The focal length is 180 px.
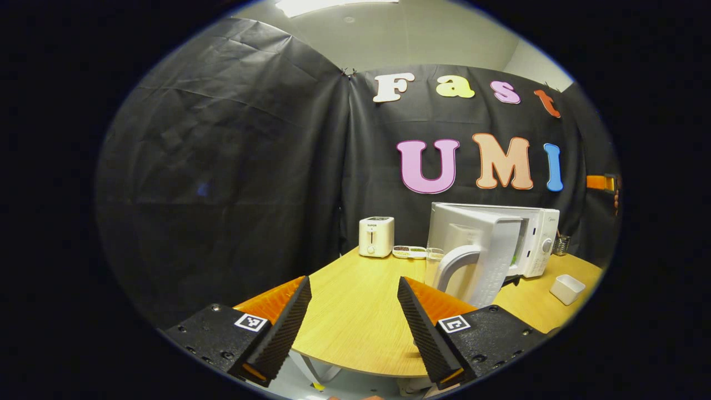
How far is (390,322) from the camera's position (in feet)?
0.83

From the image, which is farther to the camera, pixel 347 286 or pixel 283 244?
pixel 283 244

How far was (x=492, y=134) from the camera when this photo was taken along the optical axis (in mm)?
616

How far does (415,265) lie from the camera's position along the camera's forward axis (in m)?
0.56

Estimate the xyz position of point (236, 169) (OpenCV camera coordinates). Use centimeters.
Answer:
(-35.2, -11.2, 43.4)

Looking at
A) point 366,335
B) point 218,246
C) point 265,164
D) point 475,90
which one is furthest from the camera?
point 475,90

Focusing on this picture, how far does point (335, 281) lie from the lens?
439 millimetres

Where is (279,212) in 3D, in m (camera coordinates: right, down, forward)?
(-0.267, 0.038, 0.588)

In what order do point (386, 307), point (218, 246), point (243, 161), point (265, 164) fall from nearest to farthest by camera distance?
point (386, 307), point (218, 246), point (243, 161), point (265, 164)

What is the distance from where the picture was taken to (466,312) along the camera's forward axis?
0.233 ft

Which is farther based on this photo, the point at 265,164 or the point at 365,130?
the point at 365,130

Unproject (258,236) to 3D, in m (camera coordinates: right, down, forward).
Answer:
(-0.311, 0.122, 0.504)

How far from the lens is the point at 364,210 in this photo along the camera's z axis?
0.94 m

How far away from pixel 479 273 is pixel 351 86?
138.2 centimetres

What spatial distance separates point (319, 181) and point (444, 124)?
2.301ft

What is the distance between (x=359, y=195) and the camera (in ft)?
3.04

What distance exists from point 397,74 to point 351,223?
116.1cm

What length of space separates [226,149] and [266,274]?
47.3cm

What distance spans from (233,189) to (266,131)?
257 mm

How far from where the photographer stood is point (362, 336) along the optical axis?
0.21 metres

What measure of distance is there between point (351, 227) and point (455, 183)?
58.1cm

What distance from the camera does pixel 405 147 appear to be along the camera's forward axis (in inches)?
32.94

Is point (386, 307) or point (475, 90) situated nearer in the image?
point (386, 307)
